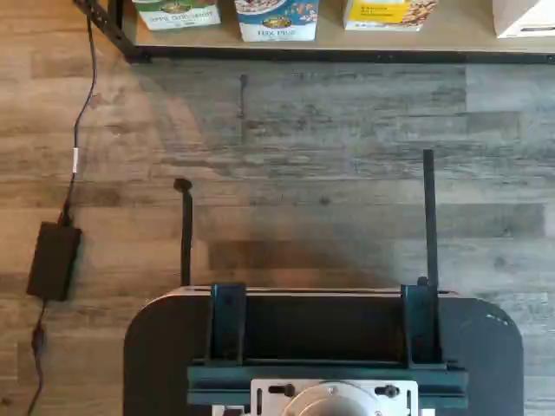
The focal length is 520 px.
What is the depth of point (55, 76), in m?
1.00
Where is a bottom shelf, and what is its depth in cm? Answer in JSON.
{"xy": [450, 37], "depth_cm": 91.8}
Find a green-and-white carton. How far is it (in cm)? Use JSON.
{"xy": [175, 13], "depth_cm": 85.3}
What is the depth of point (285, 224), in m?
0.99
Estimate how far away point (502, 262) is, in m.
0.98
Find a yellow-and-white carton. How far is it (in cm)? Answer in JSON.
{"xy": [388, 13], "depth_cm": 83.9}
